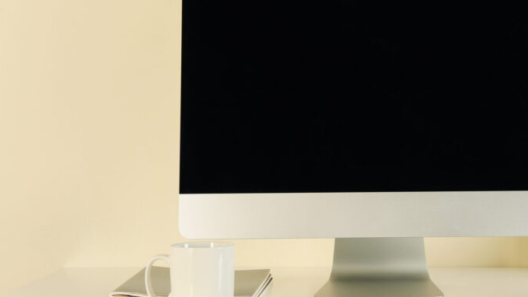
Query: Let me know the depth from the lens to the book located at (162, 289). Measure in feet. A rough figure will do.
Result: 5 feet.
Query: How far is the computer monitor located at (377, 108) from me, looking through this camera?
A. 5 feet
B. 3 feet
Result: A. 5 feet
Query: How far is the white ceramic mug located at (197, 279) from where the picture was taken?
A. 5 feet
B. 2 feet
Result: A. 5 feet
